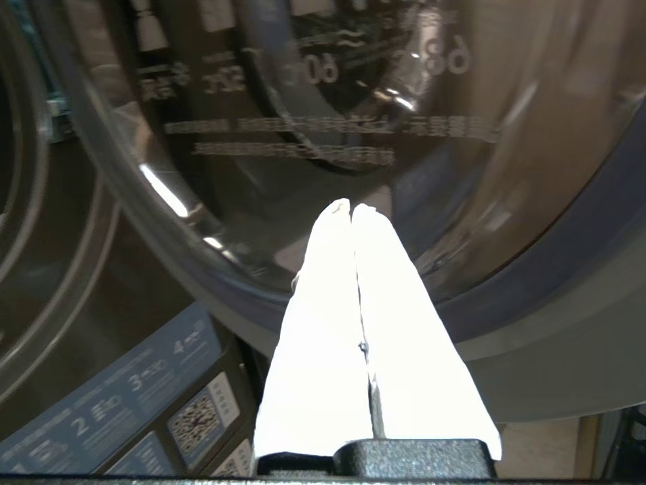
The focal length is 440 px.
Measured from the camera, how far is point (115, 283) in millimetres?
468

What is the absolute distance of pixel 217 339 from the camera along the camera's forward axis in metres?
0.595

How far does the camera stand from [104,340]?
461 millimetres

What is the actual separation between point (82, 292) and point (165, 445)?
0.228 m

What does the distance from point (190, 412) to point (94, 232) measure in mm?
265

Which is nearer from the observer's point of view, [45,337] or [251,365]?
[45,337]

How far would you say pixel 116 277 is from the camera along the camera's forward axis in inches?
18.45

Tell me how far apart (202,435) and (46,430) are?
8.47 inches

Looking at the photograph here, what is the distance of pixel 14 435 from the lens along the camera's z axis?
0.397m

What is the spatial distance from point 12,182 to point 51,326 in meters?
0.141

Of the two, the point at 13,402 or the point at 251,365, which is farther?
the point at 251,365

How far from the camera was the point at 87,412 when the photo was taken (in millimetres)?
451

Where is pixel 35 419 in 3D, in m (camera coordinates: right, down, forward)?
(-0.274, 0.169, 0.411)

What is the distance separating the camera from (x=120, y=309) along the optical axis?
0.473 metres

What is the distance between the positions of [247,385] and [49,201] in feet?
1.272

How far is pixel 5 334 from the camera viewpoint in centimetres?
40.1

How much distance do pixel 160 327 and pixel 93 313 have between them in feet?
0.278

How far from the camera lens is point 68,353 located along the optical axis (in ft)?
1.418

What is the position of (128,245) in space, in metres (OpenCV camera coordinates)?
(-0.212, 0.003, 0.477)

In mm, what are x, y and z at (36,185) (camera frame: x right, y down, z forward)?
(-275, -55, 418)
